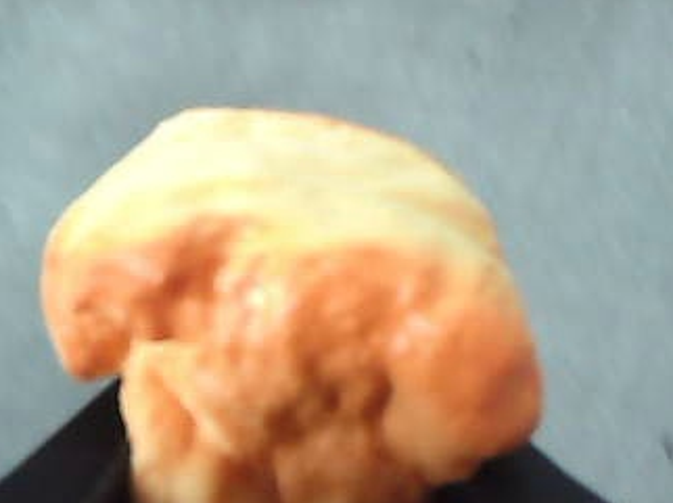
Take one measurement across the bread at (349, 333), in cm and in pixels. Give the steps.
Physical size ~ 3.8 cm
Edges: (130, 442), (503, 258)
Apparent size = sqrt((503 - 130)**2 + (442 - 258)**2) = 416 px
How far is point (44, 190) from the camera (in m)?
0.452
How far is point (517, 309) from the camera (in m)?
0.082
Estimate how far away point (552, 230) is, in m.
0.344
